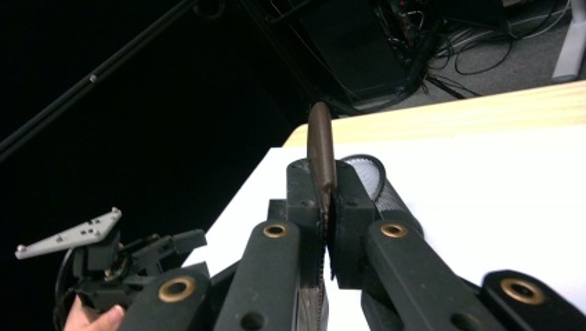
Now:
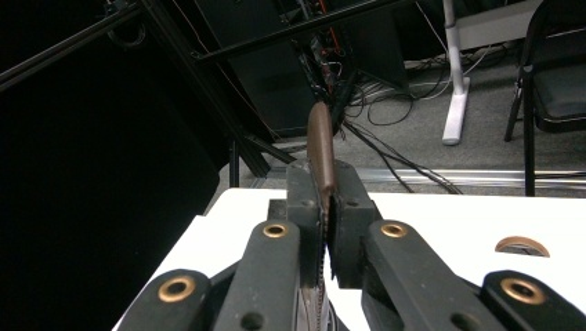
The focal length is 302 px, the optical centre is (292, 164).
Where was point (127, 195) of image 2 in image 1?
[218, 154]
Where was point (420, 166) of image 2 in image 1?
hidden
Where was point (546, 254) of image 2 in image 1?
out of view
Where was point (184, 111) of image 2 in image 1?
[263, 77]
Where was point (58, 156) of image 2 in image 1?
[163, 119]
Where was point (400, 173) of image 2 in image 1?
hidden
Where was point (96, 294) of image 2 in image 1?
hidden
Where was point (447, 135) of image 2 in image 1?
[559, 73]
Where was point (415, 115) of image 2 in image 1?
[515, 56]
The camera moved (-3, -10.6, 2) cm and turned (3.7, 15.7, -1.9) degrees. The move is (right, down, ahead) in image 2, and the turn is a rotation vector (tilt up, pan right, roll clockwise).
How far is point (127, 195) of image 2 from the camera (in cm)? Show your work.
In image 1: (218, 154)
Lens distortion: small
With the camera's turn undone = (218, 154) rotated by (-3.7, -15.7, 1.9) degrees = (121, 169)
Parallax in y = 169 - 195 = -26 px
Pixels from centre = 169 - 164 = 5 px
Depth = (focal length × move down - pixels from centre × move ahead) / parallax = (302 × (-10.6) - 5 × 2) / (-26) = (-3201.2 - 10) / (-26) = -3211.2 / (-26) = 123.5 cm
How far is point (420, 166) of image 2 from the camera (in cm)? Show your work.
In image 1: hidden, so can't triangulate
Depth ≈ 132.8 cm
